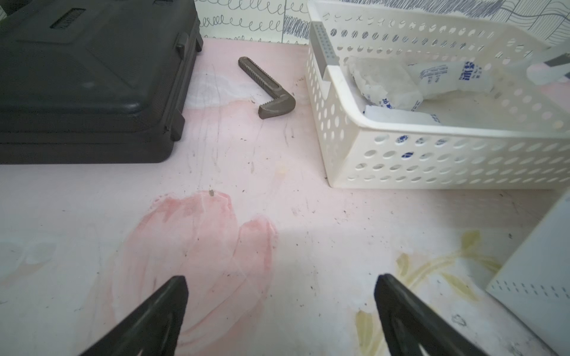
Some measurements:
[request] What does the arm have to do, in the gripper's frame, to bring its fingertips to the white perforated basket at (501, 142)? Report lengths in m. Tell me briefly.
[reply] 0.157m to the right, 0.042m up and 0.073m forward.
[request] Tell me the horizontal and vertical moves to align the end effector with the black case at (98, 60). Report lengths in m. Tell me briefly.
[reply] Shift it 0.142m to the left and 0.092m up.
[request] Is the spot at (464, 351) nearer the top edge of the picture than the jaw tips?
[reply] No.
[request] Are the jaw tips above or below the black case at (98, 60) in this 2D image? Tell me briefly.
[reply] The jaw tips appear below the black case at (98, 60) in the 2D image.
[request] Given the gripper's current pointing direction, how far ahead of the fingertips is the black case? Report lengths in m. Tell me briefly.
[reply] That'd be 0.114m.
